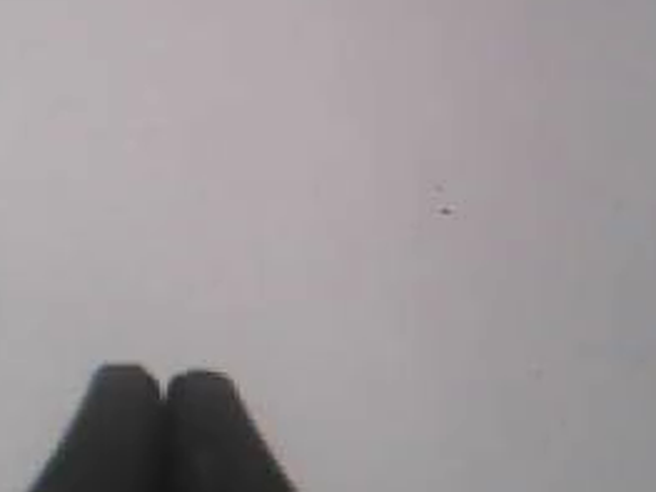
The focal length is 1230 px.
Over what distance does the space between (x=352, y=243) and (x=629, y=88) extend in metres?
0.155

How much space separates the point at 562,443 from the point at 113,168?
0.536 feet

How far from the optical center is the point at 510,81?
482 mm

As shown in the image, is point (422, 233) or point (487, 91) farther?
point (487, 91)

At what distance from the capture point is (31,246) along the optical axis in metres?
0.370

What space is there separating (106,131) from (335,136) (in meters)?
0.082

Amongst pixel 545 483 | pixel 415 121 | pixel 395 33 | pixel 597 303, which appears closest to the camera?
pixel 545 483

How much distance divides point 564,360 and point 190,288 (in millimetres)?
109

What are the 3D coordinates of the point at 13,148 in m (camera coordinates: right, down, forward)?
(-0.105, -0.032, 0.404)

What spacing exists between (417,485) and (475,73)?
0.204 meters

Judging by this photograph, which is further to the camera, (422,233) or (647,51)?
(647,51)

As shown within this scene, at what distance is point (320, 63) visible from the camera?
47.2cm

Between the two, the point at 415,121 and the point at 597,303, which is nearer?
the point at 597,303

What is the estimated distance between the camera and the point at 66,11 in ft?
1.563

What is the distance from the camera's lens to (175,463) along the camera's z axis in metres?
0.093

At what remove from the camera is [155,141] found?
1.377 feet

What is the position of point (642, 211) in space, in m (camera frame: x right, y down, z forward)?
(0.104, -0.013, 0.430)

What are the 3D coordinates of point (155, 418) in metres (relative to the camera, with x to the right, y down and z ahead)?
(-0.014, 0.014, 0.099)

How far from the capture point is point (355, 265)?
387 millimetres

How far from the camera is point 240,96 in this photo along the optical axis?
44.9cm

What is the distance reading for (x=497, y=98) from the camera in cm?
47.2

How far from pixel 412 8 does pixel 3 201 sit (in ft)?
0.688

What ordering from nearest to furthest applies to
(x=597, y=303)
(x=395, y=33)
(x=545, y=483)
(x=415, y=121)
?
(x=545, y=483), (x=597, y=303), (x=415, y=121), (x=395, y=33)
